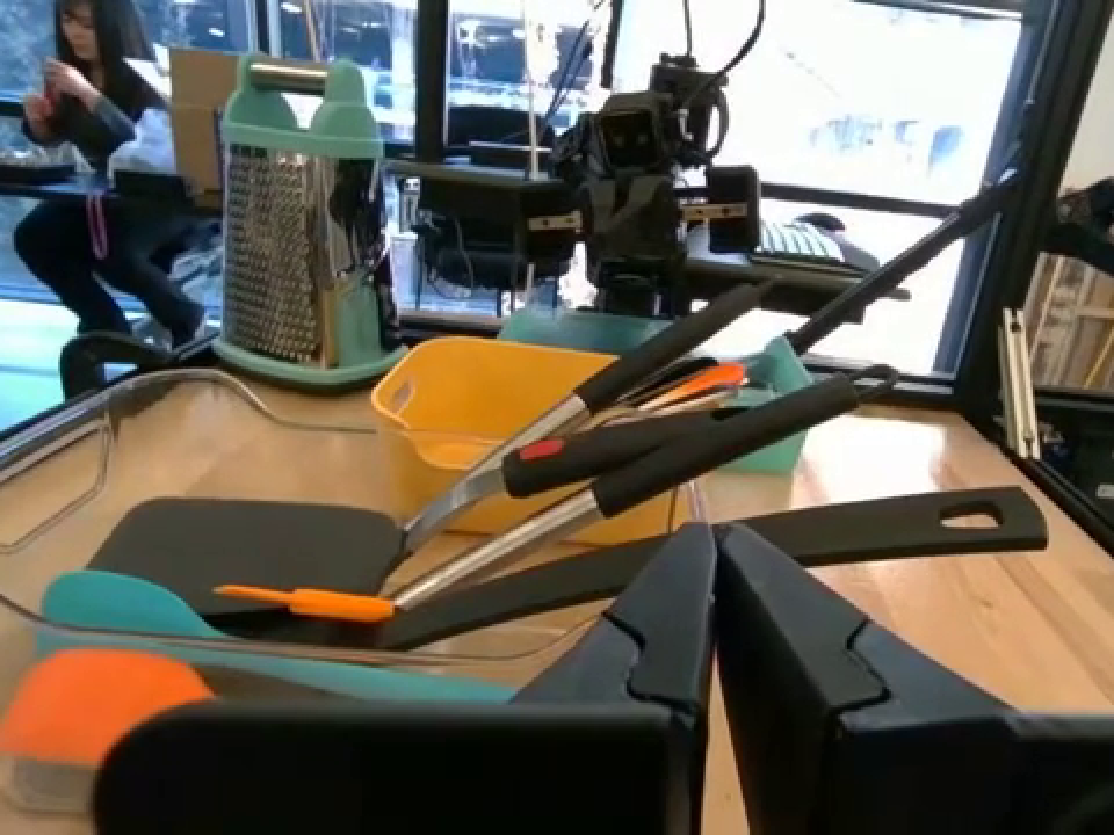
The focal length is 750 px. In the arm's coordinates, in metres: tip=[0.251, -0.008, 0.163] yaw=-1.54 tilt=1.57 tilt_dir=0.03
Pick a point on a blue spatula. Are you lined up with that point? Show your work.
Blue spatula: pixel (121, 608)
Spot straight below the gripper: below the image
Error right in the image: about -0.183 m
Error up in the image: about 0.135 m
Image right, in the arm's axes = (cos(yaw), sin(yaw)) = (cos(-1.54), sin(-1.54)) = (0.031, -1.000)
Image up, in the arm's axes = (-sin(yaw), cos(yaw)) = (1.000, 0.031)
Move = error right * image right + error up * image up = -0.183 * (0.031, -1.000) + 0.135 * (1.000, 0.031) = (0.129, 0.187) m
New position = tip + move = (0.251, -0.008) + (0.129, 0.187) = (0.380, 0.179) m
Distance to move = sqrt(0.129^2 + 0.187^2) = 0.227 m
Lined up (within 0.02 m)? 0.227 >= 0.02, so no
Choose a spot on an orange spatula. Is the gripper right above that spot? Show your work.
Orange spatula: pixel (96, 694)
Spot straight below the gripper: below the image
Error right in the image: about -0.180 m
Error up in the image: about 0.113 m
Image right, in the arm's axes = (cos(yaw), sin(yaw)) = (cos(-1.54), sin(-1.54)) = (0.031, -1.000)
Image up, in the arm's axes = (-sin(yaw), cos(yaw)) = (1.000, 0.031)
Move = error right * image right + error up * image up = -0.180 * (0.031, -1.000) + 0.113 * (1.000, 0.031) = (0.107, 0.184) m
New position = tip + move = (0.251, -0.008) + (0.107, 0.184) = (0.358, 0.176) m
Distance to move = sqrt(0.107^2 + 0.184^2) = 0.213 m
Lined up (within 0.02 m)? 0.213 >= 0.02, so no
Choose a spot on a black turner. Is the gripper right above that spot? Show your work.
Black turner: pixel (237, 546)
Spot straight below the gripper: below the image
Error right in the image: about -0.171 m
Error up in the image: about 0.194 m
Image right, in the arm's axes = (cos(yaw), sin(yaw)) = (cos(-1.54), sin(-1.54)) = (0.031, -1.000)
Image up, in the arm's axes = (-sin(yaw), cos(yaw)) = (1.000, 0.031)
Move = error right * image right + error up * image up = -0.171 * (0.031, -1.000) + 0.194 * (1.000, 0.031) = (0.189, 0.177) m
New position = tip + move = (0.251, -0.008) + (0.189, 0.177) = (0.440, 0.169) m
Distance to move = sqrt(0.189^2 + 0.177^2) = 0.259 m
Lined up (within 0.02 m)? 0.259 >= 0.02, so no
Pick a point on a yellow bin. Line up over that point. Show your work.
Yellow bin: pixel (469, 397)
Spot straight below the gripper: below the image
Error right in the image: about -0.114 m
Error up in the image: about 0.410 m
Image right, in the arm's axes = (cos(yaw), sin(yaw)) = (cos(-1.54), sin(-1.54)) = (0.031, -1.000)
Image up, in the arm's axes = (-sin(yaw), cos(yaw)) = (1.000, 0.031)
Move = error right * image right + error up * image up = -0.114 * (0.031, -1.000) + 0.410 * (1.000, 0.031) = (0.406, 0.127) m
New position = tip + move = (0.251, -0.008) + (0.406, 0.127) = (0.657, 0.119) m
Distance to move = sqrt(0.406^2 + 0.127^2) = 0.425 m
Already lined up (within 0.02 m)? 0.425 >= 0.02, so no
